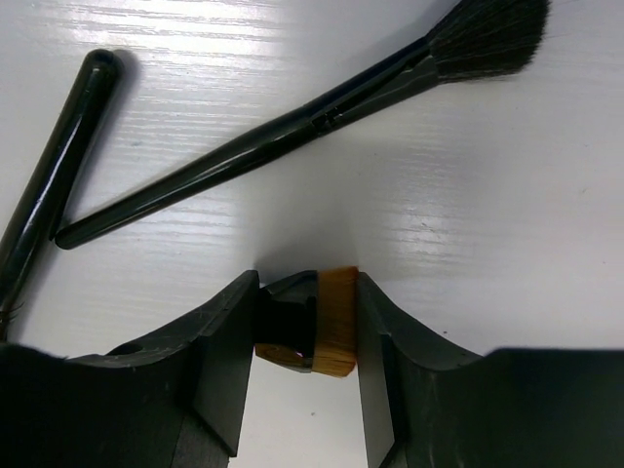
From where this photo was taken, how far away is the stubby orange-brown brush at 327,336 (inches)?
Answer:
5.2
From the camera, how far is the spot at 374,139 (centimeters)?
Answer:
12.9
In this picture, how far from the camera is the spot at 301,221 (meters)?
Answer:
0.142
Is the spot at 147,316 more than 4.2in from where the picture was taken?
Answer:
Yes
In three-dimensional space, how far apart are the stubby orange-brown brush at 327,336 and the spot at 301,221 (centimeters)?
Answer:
4.2
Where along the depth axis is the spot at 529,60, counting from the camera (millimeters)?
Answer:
112
